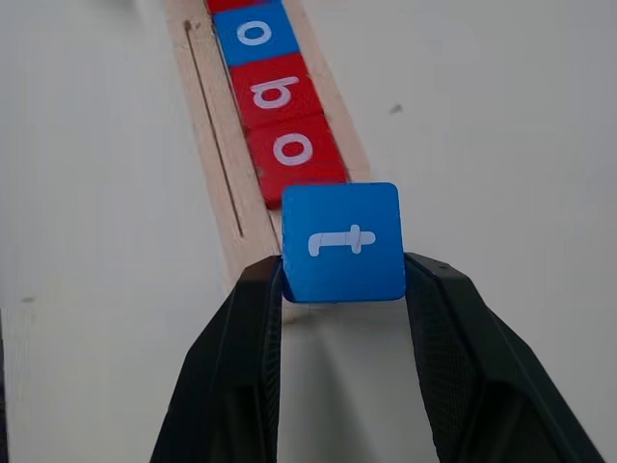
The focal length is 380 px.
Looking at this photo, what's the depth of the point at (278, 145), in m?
It's about 0.139 m away.

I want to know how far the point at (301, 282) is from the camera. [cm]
It's roughly 9.2 cm from the lens.

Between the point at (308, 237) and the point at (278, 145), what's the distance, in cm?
Looks like 5.6 cm.

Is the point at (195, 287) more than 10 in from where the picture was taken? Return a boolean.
false

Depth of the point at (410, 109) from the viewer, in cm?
Estimated at 15.5 cm.

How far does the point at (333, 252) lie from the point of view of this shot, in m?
About 0.092 m.

